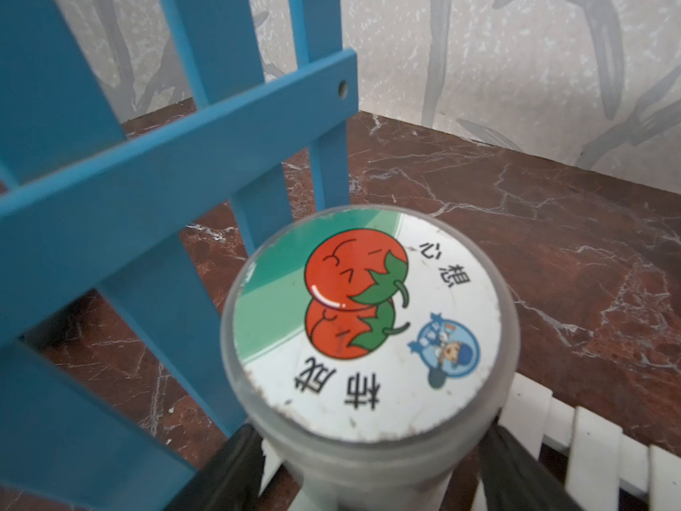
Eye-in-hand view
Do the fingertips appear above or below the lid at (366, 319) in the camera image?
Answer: The fingertips appear below the lid at (366, 319) in the camera image.
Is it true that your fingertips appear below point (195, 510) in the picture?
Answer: No.
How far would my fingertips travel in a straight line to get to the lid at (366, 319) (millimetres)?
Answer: 38 mm, roughly.
